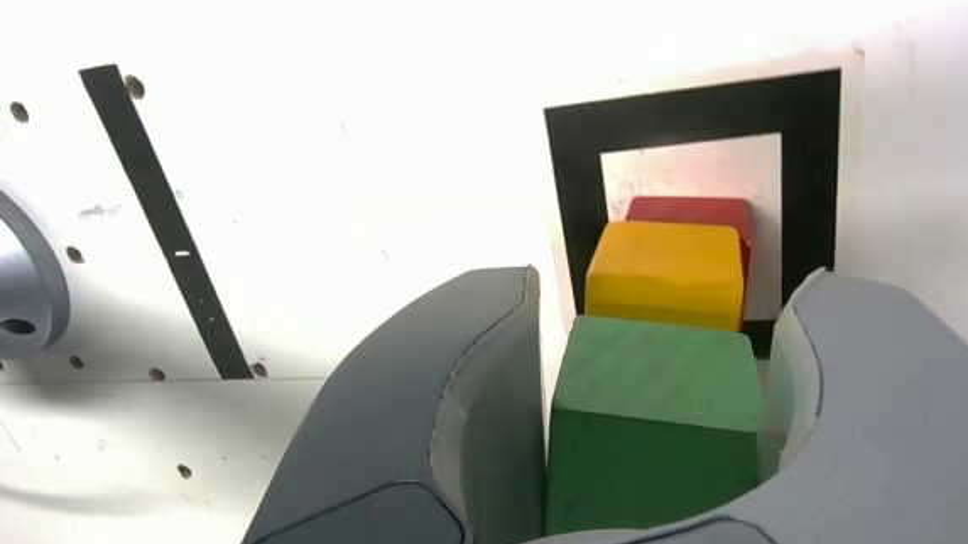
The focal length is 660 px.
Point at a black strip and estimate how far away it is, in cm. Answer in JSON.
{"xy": [103, 81], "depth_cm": 26.8}
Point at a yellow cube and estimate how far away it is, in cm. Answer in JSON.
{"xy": [654, 271], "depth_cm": 17.2}
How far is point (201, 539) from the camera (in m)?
0.408
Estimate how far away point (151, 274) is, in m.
0.312
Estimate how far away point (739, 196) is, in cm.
23.4
